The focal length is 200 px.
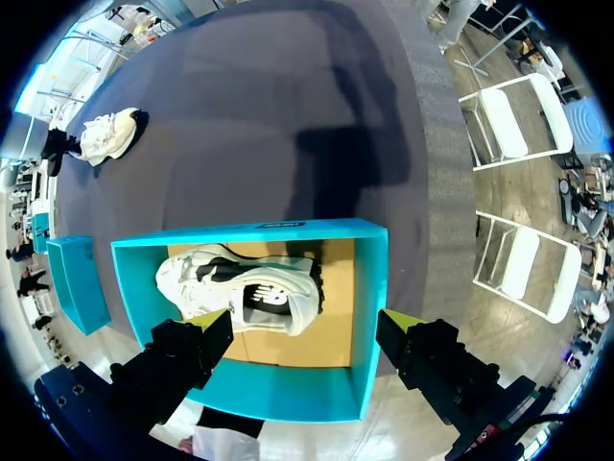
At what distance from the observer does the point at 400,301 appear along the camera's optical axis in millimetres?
320

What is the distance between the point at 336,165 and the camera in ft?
0.985

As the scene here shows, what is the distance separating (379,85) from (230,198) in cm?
33.2

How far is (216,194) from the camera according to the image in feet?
1.051

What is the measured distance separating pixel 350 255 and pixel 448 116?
336mm

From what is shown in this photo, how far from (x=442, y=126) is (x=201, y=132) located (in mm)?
450

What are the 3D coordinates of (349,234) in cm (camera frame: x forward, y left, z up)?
(17.6, -3.9, 0.0)

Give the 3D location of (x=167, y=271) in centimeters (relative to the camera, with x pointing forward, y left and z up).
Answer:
(26.5, 21.9, -5.7)

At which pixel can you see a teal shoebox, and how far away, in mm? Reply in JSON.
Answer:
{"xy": [289, 392], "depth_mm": 283}

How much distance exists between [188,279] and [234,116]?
0.282m

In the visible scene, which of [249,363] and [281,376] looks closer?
[281,376]

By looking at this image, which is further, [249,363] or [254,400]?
[249,363]

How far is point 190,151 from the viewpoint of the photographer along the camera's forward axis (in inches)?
12.34

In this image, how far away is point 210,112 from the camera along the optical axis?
0.301 m

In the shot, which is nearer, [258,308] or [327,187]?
[258,308]

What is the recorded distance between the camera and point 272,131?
0.299 meters

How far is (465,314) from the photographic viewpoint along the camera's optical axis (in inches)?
12.37

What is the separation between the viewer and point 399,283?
1.037 feet
